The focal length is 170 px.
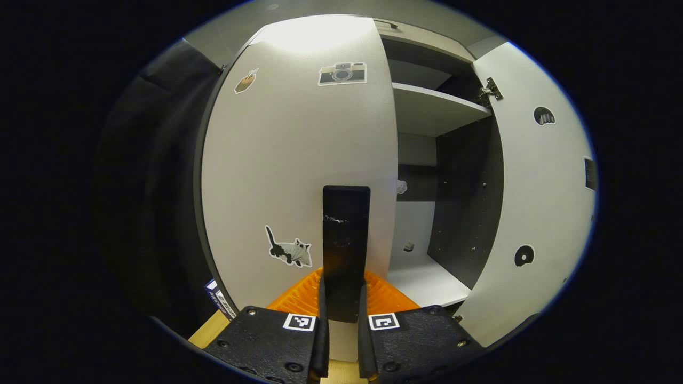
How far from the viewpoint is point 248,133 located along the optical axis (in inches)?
6.09

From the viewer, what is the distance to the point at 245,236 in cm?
17.6

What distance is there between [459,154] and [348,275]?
0.393 meters

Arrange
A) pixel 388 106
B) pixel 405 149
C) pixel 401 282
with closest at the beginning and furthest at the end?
pixel 388 106, pixel 401 282, pixel 405 149

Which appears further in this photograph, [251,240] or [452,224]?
[452,224]

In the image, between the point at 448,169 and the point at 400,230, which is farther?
the point at 400,230

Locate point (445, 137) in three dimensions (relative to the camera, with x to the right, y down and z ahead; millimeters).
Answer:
(278, -173, 371)

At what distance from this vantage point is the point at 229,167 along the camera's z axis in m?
0.167

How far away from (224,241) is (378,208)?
201 millimetres

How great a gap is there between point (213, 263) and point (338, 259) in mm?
223

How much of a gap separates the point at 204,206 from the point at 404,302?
0.249 m

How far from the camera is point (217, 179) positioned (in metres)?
0.171

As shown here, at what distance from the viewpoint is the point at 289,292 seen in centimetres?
9.4

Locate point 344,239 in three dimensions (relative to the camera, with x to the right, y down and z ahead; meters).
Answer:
(0.002, 0.032, 0.104)

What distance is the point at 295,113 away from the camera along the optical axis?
142mm

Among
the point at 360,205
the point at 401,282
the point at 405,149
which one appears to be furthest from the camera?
the point at 405,149

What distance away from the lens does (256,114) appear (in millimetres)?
150

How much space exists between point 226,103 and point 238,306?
0.374 meters

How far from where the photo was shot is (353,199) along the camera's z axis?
10.1cm

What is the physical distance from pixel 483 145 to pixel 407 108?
0.175 m

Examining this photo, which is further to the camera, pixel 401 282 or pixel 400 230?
pixel 400 230

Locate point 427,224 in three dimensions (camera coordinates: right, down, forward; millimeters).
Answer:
(259, 101, 463)

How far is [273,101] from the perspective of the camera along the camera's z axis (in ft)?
0.474
